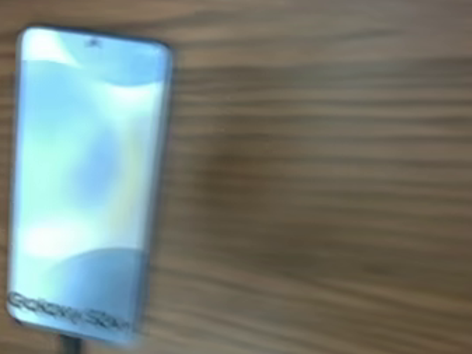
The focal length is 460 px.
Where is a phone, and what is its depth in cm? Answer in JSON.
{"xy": [93, 74], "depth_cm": 21.4}
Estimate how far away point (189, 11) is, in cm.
20.9
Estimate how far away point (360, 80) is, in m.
0.207
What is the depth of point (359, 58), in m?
0.205
